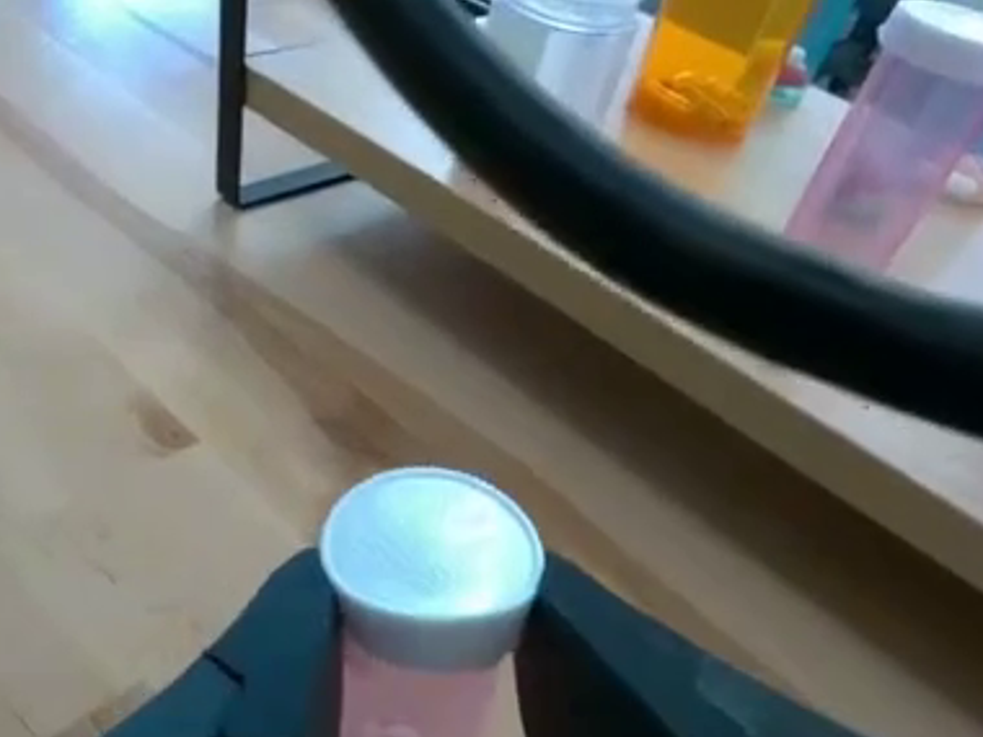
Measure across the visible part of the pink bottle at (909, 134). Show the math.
Physical span ≈ 2.2 cm
Opposite edges: (851, 105), (960, 159)
Span in pixels = √((960 - 851)² + (159 - 105)²) = 122 px
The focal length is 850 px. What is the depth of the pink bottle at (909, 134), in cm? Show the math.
Distance = focal length × physical span / span in pixels = 850 × 2.2 / 122 = 15.3 cm
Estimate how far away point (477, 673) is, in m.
0.096
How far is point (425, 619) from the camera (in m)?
0.090
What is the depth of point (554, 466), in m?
0.210
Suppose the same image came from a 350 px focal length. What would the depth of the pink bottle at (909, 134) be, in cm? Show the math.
Distance = focal length × physical span / span in pixels = 350 × 2.2 / 122 = 6.3 cm
